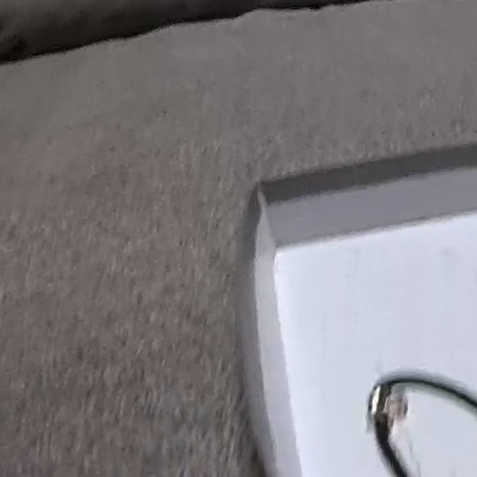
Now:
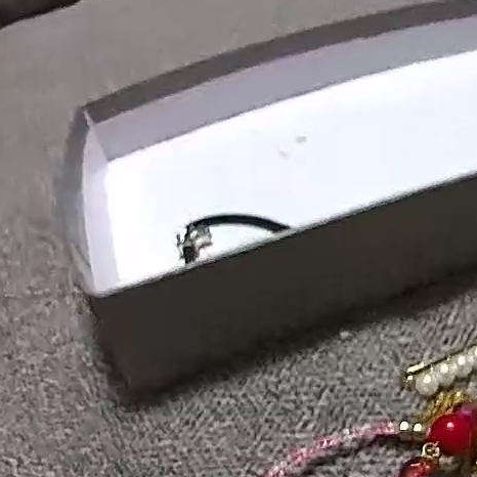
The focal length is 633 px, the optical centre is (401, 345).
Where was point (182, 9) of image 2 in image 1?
[356, 54]
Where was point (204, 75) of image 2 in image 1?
[399, 173]
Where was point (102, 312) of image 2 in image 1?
out of view
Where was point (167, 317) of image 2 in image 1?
out of view
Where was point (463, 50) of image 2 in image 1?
out of view
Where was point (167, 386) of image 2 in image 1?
out of view
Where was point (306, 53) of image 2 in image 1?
out of view
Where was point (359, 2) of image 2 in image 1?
out of view
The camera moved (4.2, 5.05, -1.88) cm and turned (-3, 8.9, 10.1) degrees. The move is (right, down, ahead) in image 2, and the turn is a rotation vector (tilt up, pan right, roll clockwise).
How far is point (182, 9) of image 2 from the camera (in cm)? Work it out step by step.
In image 1: (356, 54)
Lens distortion: too large to triangulate
Estimated depth ≈ 53.2 cm
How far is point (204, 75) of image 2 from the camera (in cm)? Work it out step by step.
In image 1: (399, 173)
Lens distortion: too large to triangulate
Estimated depth ≈ 29.3 cm
